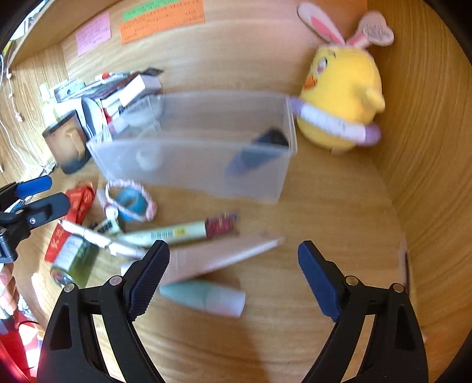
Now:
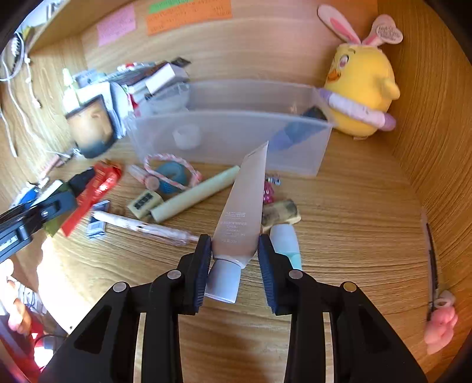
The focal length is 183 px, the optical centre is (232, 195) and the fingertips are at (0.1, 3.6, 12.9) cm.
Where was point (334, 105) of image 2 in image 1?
[306, 119]
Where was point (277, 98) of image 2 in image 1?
[248, 109]
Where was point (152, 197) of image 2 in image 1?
[111, 227]
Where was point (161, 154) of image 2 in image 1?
[123, 180]
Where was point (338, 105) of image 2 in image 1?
[310, 119]
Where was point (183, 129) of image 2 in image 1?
[146, 151]
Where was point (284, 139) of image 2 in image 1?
[241, 166]
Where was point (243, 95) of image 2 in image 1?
[214, 107]
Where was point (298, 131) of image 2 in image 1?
[255, 159]
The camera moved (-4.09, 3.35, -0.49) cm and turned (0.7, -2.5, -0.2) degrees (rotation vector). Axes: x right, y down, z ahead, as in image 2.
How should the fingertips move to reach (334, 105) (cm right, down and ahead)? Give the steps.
In image 1: (306, 119)
Lens distortion: too large to triangulate
Depth ≈ 20.7 cm
Right of the camera ≈ 14.4 cm
Down from the camera ≈ -12.8 cm
From the fingertips = (right, down, depth) - fingertips = (14.4, -12.8, 20.7) - (0.1, 3.6, 12.9) = (14.3, -16.4, 7.8) cm
Is that point where the fingertips would close? no
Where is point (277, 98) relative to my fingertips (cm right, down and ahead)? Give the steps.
In image 1: (248, 109)
Lens distortion: too large to triangulate
Depth ≈ 28.0 cm
Right of the camera ≈ 7.8 cm
Down from the camera ≈ -16.9 cm
From the fingertips = (right, down, depth) - fingertips = (7.8, -16.9, 28.0) - (0.1, 3.6, 12.9) = (7.7, -20.5, 15.1) cm
Is that point where the fingertips would close? no
